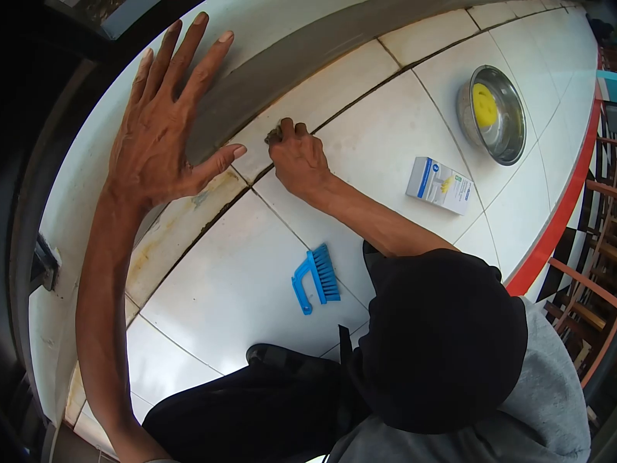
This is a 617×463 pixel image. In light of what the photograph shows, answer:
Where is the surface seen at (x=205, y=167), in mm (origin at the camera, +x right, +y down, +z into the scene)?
(-93, -57, 193)

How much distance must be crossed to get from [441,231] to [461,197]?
9.2cm

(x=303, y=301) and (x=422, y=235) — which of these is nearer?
(x=422, y=235)

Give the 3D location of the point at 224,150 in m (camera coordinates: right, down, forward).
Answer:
(-0.077, -0.074, 0.198)

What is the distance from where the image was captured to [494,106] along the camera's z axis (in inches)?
13.79

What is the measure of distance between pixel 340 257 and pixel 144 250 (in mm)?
412

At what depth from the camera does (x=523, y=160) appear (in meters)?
0.469

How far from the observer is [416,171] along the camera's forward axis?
43.1 centimetres

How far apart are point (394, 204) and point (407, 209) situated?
35 mm

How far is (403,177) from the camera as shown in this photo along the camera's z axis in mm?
432

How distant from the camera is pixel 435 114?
0.405 m

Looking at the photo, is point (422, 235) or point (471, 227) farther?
point (471, 227)

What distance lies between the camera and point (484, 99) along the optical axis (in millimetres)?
344

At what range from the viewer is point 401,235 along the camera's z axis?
0.963 ft

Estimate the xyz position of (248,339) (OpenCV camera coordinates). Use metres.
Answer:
(-0.137, 0.239, 0.482)

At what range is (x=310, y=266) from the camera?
1.442 feet

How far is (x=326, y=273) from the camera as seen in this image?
446mm

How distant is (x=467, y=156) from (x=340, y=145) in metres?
0.316

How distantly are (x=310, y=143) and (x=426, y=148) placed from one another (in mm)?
270

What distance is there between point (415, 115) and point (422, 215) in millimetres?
211
